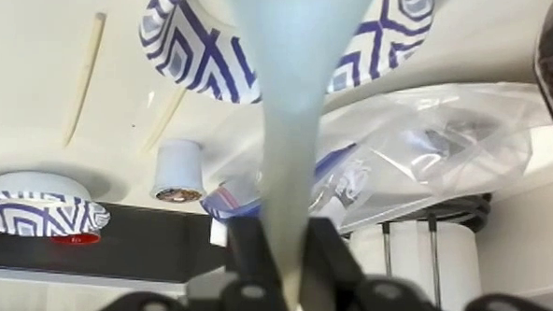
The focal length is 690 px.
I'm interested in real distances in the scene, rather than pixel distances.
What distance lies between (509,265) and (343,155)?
0.337 metres

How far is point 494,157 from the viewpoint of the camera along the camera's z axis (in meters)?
0.468

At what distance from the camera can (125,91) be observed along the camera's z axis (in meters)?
0.498

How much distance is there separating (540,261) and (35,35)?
0.515m

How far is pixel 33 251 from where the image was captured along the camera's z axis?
1.225m

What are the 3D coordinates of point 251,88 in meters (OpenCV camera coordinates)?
(-0.016, -0.042, 0.434)

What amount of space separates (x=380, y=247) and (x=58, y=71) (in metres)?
0.368

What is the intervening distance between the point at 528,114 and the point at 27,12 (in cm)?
31.6

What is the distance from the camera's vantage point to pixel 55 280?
1.250 meters

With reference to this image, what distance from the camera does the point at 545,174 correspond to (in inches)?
26.83

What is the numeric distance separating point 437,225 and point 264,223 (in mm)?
553

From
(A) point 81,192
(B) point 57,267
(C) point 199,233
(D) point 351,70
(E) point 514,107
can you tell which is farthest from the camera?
(C) point 199,233

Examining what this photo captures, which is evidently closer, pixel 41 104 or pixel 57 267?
pixel 41 104

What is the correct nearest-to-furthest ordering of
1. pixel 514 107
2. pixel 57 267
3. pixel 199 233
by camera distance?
pixel 514 107 → pixel 57 267 → pixel 199 233

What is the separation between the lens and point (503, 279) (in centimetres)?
73.0

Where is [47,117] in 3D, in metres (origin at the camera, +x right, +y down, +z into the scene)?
(-0.185, -0.032, 0.535)

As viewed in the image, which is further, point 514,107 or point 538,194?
point 538,194

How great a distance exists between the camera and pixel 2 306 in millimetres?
2060

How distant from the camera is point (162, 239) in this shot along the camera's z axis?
1.376 metres

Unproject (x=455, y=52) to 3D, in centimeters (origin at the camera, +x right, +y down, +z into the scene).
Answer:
(10.9, -6.4, 46.0)

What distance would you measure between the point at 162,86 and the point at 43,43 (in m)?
0.095

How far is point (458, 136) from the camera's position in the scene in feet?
1.526

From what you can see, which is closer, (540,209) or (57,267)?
(540,209)
